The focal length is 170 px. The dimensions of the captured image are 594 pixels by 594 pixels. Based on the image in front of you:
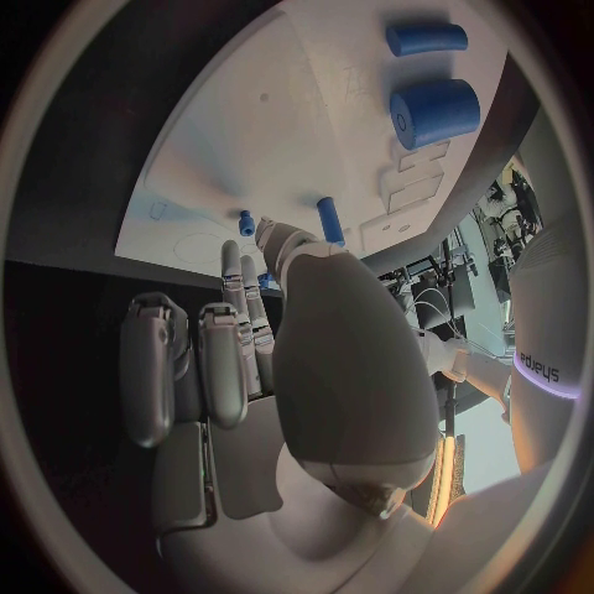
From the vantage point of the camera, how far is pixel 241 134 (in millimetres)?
80

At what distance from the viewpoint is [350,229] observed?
23.2cm

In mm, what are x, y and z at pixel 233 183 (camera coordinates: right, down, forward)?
(-45, -69, 112)

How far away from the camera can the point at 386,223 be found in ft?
0.735

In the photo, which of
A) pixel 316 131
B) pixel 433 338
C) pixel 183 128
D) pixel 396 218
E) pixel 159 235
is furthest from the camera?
pixel 433 338

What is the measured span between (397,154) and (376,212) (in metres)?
0.098

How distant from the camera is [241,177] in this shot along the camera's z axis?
4.35 inches

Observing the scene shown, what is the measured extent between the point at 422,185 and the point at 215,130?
0.665ft

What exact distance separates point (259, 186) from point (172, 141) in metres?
0.072

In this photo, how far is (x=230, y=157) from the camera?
9.2 centimetres

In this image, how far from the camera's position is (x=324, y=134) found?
9.5 centimetres

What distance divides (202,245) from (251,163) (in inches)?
4.24

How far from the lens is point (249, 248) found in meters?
0.209

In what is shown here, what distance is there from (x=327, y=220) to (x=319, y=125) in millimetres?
71

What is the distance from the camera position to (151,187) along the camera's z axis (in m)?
0.081

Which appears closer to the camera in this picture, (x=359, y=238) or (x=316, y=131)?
(x=316, y=131)

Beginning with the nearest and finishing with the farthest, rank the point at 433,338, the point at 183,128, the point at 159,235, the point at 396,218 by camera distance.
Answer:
the point at 183,128 < the point at 159,235 < the point at 396,218 < the point at 433,338

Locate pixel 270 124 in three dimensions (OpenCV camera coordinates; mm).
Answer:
(-13, -84, 81)

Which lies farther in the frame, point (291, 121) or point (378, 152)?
point (378, 152)

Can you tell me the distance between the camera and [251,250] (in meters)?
0.215

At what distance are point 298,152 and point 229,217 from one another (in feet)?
0.256

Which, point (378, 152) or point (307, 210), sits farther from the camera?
point (307, 210)

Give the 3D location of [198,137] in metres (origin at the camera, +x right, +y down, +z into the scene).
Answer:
(-0.053, -0.073, 0.071)
